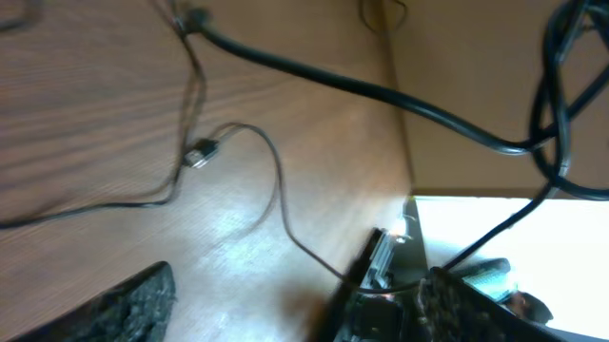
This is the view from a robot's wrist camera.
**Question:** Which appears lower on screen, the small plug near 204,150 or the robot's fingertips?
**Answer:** The robot's fingertips.

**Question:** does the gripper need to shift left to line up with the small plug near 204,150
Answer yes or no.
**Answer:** Yes

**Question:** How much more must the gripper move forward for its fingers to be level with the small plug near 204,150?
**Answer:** 18.8 cm.

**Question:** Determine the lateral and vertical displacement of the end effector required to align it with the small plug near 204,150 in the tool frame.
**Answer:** Left 9.1 cm, then down 3.3 cm.

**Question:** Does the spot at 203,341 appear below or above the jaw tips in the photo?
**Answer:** Below.

